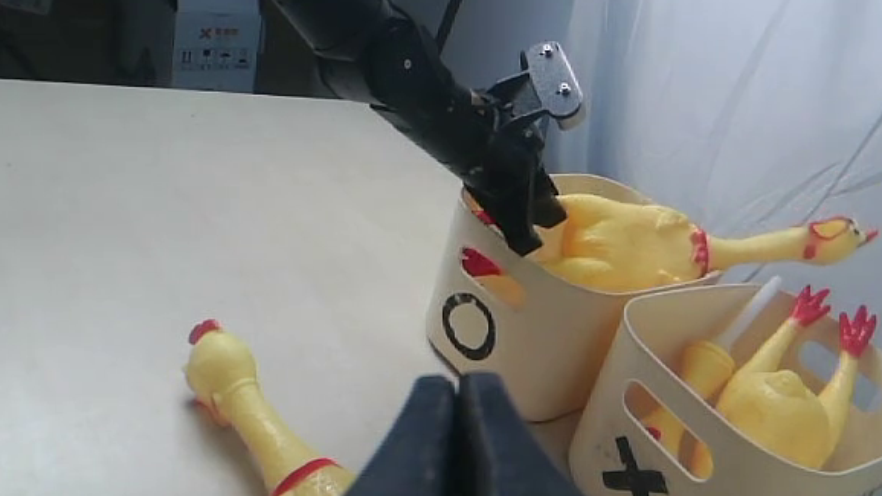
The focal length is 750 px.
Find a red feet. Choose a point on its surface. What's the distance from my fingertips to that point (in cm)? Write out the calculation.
Where the fingertips would meet: pixel (453, 426), depth ≈ 12.0 cm
Red feet: pixel (853, 331), depth ≈ 63.1 cm
Ahead = object depth - fingertip depth = 63.1 - 12.0 = 51.1 cm
Right of the fingertips ≈ 33.1 cm
Down from the fingertips ≈ 5.5 cm
Distance = √(ahead² + right² + down²) = √(51.1² + 33.1² + 5.5²) = 61.1 cm
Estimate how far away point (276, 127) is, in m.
0.994
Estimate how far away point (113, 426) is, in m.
0.495
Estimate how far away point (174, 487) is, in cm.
46.9
